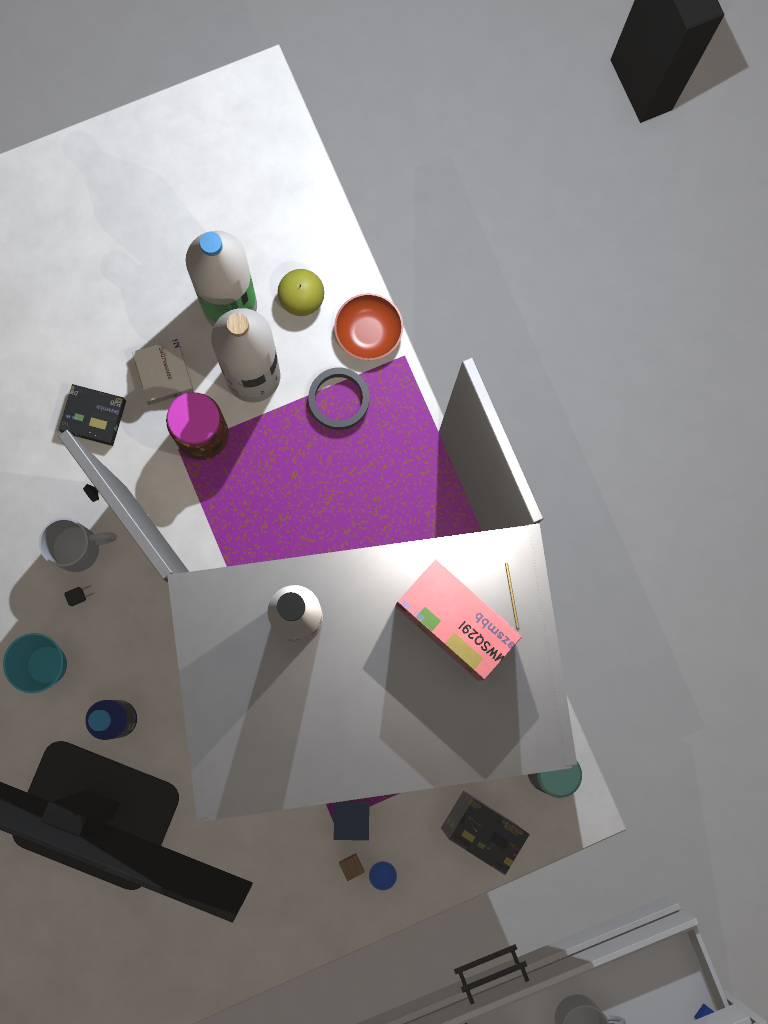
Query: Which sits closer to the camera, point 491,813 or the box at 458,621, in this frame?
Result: the box at 458,621
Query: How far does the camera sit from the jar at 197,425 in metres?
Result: around 2.1 meters
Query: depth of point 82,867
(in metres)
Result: around 2.1 meters
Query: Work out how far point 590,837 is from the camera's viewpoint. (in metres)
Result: around 2.1 meters
